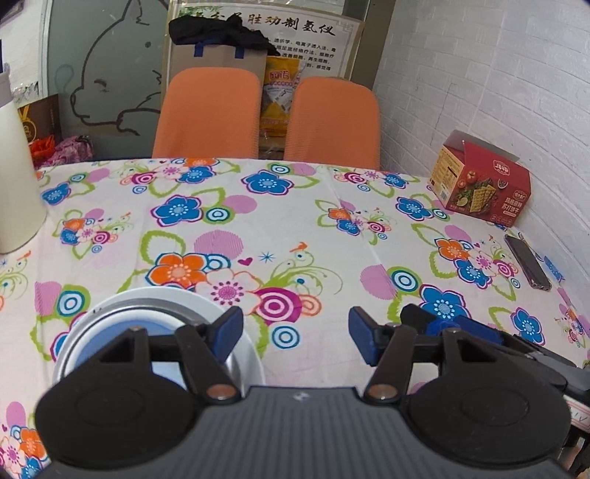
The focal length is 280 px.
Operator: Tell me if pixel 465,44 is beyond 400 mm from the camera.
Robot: yep
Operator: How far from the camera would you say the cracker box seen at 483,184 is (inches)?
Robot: 19.5 in
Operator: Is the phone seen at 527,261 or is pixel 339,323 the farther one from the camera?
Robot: the phone seen at 527,261
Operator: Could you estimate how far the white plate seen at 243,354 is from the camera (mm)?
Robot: 182 mm
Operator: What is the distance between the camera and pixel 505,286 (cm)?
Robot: 38.1 cm
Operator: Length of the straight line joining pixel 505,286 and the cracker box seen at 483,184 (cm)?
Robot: 23.6 cm
